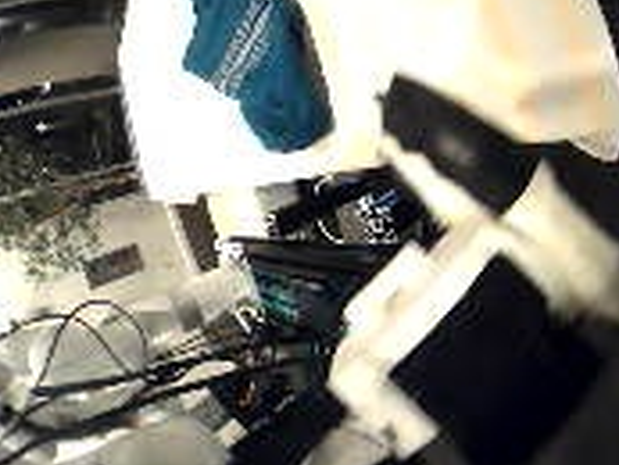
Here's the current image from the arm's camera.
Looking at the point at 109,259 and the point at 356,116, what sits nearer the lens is the point at 356,116.
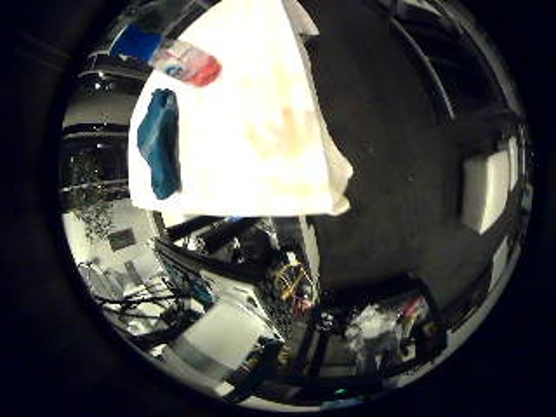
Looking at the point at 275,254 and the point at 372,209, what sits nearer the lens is the point at 275,254.
